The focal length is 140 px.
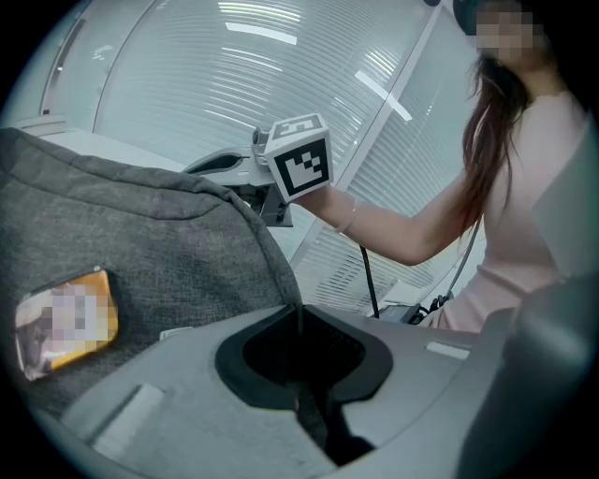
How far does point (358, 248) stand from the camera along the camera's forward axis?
0.554 meters

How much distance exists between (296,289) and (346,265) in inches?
20.70

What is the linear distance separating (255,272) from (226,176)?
0.368 feet

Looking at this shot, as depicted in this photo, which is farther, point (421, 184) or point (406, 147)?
point (421, 184)

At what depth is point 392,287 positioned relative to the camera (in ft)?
1.771

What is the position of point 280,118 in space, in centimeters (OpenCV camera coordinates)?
(-5.3, -33.5, 32.5)

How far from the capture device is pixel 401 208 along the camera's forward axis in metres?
0.486

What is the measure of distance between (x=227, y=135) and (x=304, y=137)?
37.0 cm

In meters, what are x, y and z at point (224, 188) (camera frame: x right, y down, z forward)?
(-0.078, -0.051, 0.132)

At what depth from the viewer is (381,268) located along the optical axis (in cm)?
63.6

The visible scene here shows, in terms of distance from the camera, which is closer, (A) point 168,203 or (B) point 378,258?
(A) point 168,203

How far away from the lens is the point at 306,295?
65.0cm

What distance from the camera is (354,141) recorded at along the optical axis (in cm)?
36.8

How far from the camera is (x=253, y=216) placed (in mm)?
132

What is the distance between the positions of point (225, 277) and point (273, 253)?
48mm

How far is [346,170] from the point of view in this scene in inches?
15.41

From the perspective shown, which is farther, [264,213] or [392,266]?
[392,266]

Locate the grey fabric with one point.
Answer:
[141, 242]
